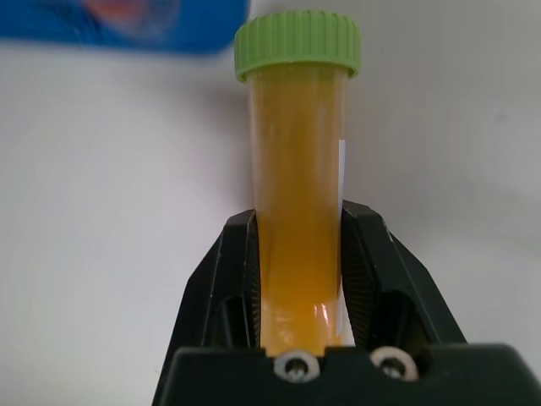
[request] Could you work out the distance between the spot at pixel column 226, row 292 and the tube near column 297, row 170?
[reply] 1.4 inches
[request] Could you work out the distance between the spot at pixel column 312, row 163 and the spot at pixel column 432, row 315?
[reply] 1.7 inches
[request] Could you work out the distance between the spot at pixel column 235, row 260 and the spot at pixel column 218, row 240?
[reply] 0.4 inches
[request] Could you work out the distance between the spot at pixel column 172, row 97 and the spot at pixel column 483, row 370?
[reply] 4.4 inches
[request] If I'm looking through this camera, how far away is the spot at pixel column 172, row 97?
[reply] 4.6 inches
